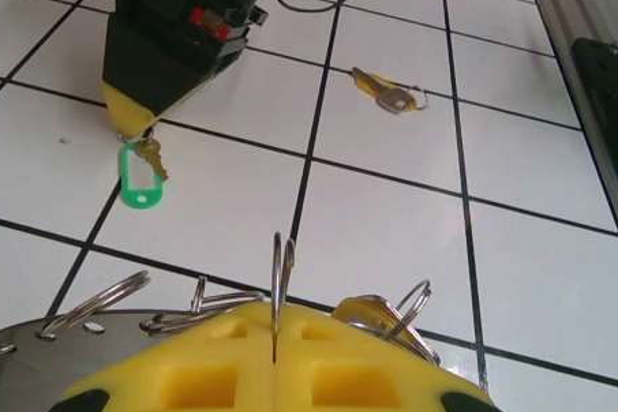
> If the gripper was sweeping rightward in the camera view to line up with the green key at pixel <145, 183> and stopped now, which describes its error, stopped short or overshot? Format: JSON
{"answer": "overshot"}
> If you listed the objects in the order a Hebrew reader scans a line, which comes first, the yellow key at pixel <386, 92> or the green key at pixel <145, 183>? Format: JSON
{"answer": "the yellow key"}
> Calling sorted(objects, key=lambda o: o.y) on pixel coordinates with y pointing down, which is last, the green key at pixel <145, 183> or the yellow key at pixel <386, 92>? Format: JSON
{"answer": "the green key"}
